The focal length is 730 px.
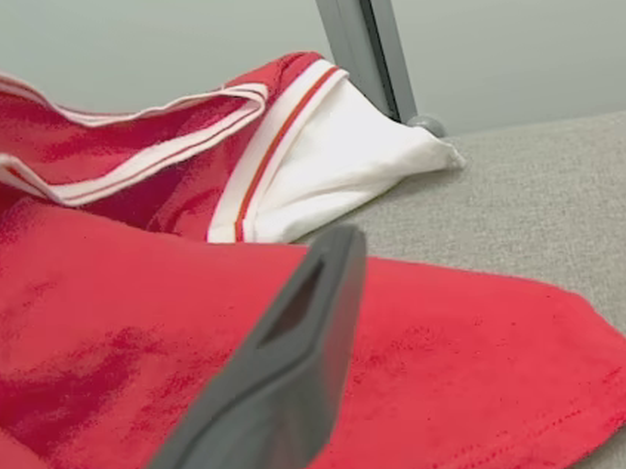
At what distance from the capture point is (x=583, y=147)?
1.133 feet

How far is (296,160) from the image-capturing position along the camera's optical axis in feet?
1.148

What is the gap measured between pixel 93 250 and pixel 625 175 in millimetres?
215

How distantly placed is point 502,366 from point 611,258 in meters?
0.077

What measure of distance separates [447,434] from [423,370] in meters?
0.023

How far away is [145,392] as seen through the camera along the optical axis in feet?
0.762

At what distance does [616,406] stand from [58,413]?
0.160m

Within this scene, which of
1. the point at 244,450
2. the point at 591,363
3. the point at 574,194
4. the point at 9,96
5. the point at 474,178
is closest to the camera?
the point at 244,450

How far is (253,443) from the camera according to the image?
7.8cm

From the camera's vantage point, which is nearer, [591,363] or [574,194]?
[591,363]

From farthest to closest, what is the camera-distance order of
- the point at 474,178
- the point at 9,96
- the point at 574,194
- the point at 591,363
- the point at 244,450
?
the point at 474,178
the point at 574,194
the point at 9,96
the point at 591,363
the point at 244,450

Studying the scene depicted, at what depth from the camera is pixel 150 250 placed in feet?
0.834

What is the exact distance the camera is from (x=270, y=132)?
0.350 metres

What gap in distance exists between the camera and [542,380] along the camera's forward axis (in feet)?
0.681

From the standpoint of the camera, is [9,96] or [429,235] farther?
[429,235]

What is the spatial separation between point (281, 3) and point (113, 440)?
1.647ft

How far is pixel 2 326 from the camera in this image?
0.785 ft

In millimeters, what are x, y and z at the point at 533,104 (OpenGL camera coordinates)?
(205, 125, -660)

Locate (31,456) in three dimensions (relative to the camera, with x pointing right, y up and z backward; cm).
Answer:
(-7.5, -6.1, -22.8)

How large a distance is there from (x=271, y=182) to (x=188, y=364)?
0.132m

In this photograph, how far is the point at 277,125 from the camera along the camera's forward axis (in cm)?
35.1

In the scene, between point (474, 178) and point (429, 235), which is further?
point (474, 178)

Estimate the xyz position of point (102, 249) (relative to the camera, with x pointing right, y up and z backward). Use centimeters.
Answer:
(-6.4, -0.4, -25.4)
